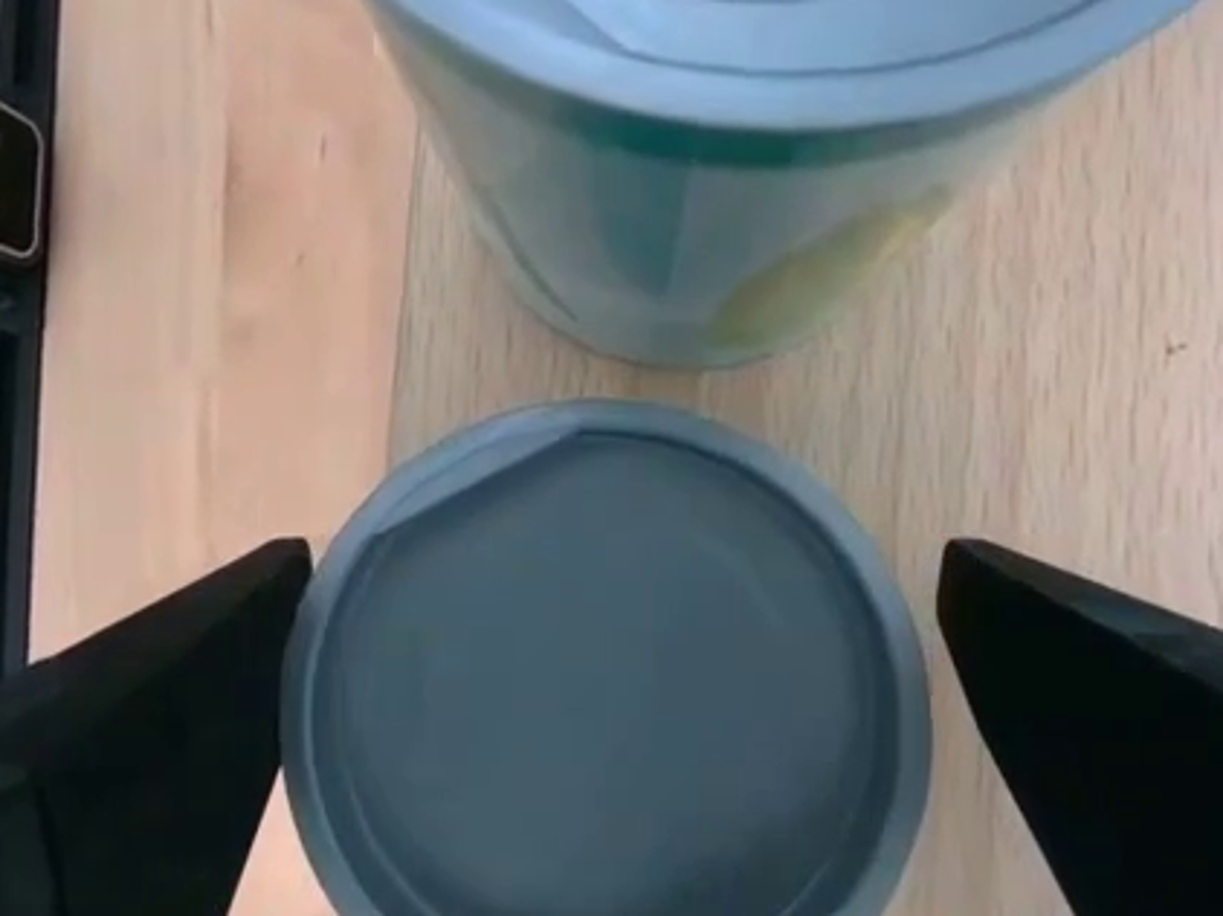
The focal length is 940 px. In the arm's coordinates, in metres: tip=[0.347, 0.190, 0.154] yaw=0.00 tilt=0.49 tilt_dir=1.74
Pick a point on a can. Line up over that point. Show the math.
Can: pixel (604, 668)
Where the gripper would land: (641, 572)
Gap right in the picture ≈ -0.004 m
Gap up in the picture ≈ -0.010 m
Picture right, in the arm's axes = (cos(yaw), sin(yaw)) = (cos(0.00), sin(0.00)) = (1.000, 0.000)
Picture up, in the arm's axes = (-sin(yaw), cos(yaw)) = (0.000, 1.000)
Move = gap right * picture right + gap up * picture up = -0.004 * (1.000, 0.000) + (-0.010) * (0.000, 1.000) = (-0.004, -0.010) m
Goal = tip + move = (0.347, 0.190) + (-0.004, -0.010) = (0.343, 0.180) m
Length of the move = sqrt((-0.004)^2 + (-0.010)^2) = 0.011 m
Lined up before moving (within 0.02 m)? 0.011 < 0.02, so yes
